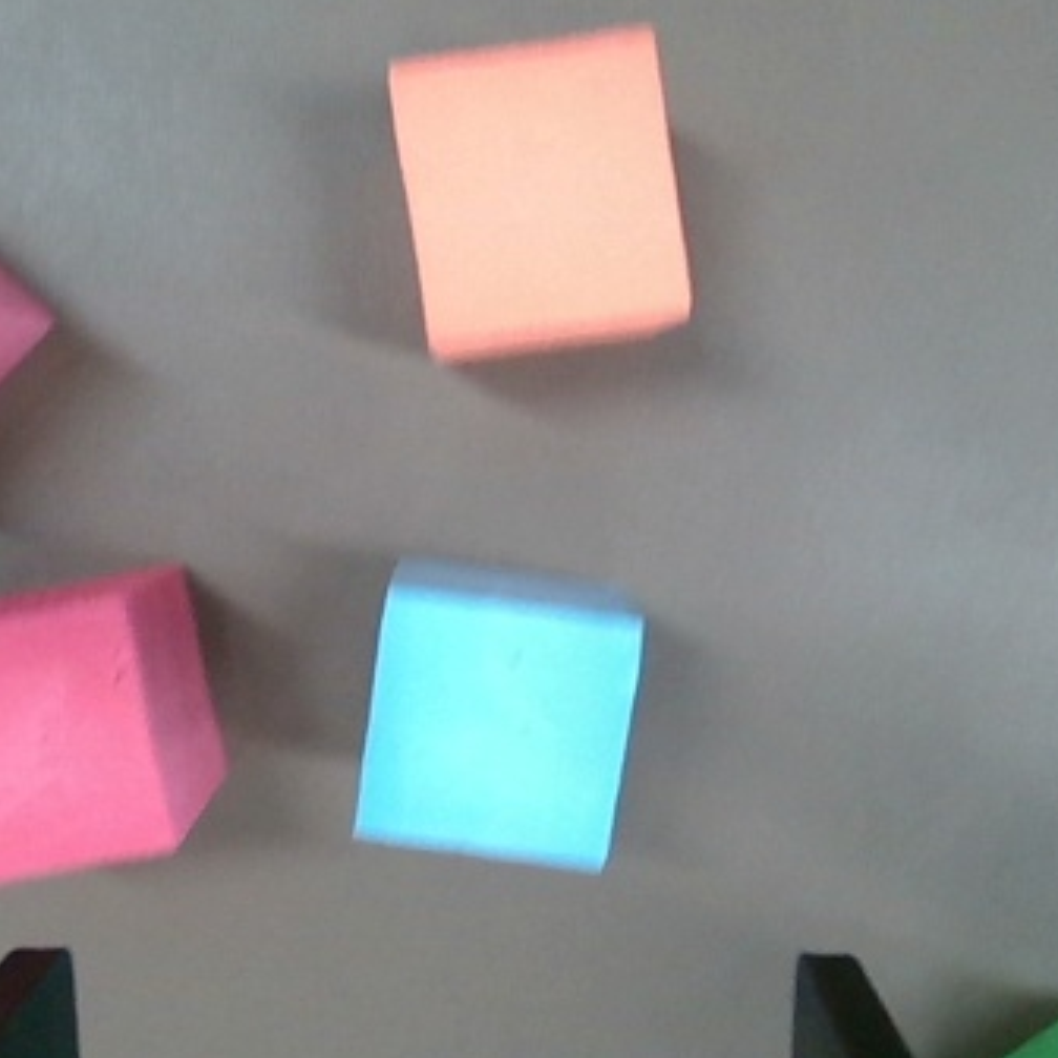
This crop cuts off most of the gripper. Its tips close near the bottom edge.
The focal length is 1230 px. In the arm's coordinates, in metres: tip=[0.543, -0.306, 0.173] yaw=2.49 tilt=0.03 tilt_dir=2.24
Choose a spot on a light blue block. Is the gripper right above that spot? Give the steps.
Light blue block: at (505, 672)
Spot straight below the gripper: (452, 777)
Offset right in the picture ≈ 0.013 m
Offset up in the picture ≈ 0.025 m
Picture right, in the arm's axes = (cos(yaw), sin(yaw)) = (cos(2.49), sin(2.49)) = (-0.795, 0.606)
Picture up, in the arm's axes = (-sin(yaw), cos(yaw)) = (-0.606, -0.795)
Move = offset right · picture right + offset up · picture up = 0.013 · (-0.795, 0.606) + 0.025 · (-0.606, -0.795) = (-0.025, -0.012) m
New position = tip + move = (0.543, -0.306) + (-0.025, -0.012) = (0.518, -0.318) m
Length of the move = √((-0.025)² + (-0.012)²) = 0.028 m
Lined up (within 0.02 m)? 0.028 ≥ 0.02, so no
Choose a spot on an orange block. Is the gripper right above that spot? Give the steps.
Orange block: at (533, 146)
Spot straight below the gripper: (452, 777)
Offset right in the picture ≈ 0.021 m
Offset up in the picture ≈ 0.143 m
Picture right, in the arm's axes = (cos(yaw), sin(yaw)) = (cos(2.49), sin(2.49)) = (-0.795, 0.606)
Picture up, in the arm's axes = (-sin(yaw), cos(yaw)) = (-0.606, -0.795)
Move = offset right · picture right + offset up · picture up = 0.021 · (-0.795, 0.606) + 0.143 · (-0.606, -0.795) = (-0.103, -0.101) m
New position = tip + move = (0.543, -0.306) + (-0.103, -0.101) = (0.440, -0.407) m
Length of the move = √((-0.103)² + (-0.101)²) = 0.144 m
Lined up (within 0.02 m)? 0.144 ≥ 0.02, so no
